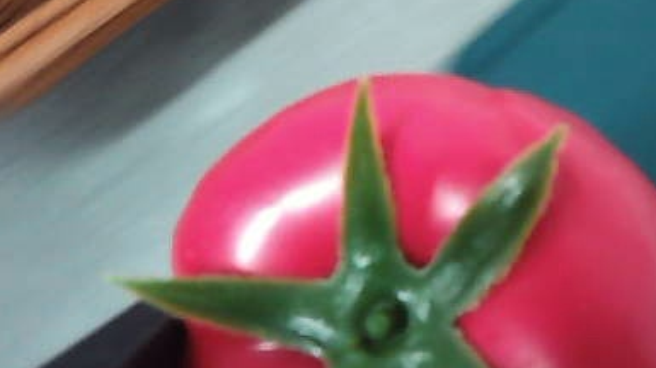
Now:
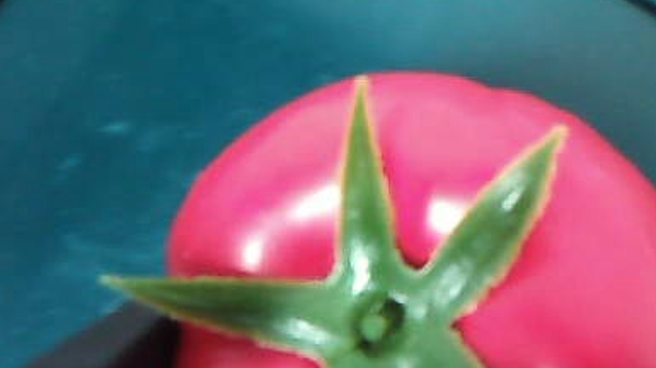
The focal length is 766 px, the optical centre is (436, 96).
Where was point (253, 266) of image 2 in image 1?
moved
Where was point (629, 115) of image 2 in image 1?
out of view
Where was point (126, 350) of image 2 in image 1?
on the gripper
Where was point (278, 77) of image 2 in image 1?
out of view
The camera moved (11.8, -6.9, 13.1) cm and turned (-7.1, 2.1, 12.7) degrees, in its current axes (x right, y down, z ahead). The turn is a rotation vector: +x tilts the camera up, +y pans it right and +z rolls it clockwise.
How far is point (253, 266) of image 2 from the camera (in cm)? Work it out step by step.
In image 1: it moved, so can't triangulate
Depth by eye ~ 9.1 cm
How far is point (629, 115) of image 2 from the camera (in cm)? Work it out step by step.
In image 1: out of view, so can't triangulate
Depth by eye ~ 15.9 cm
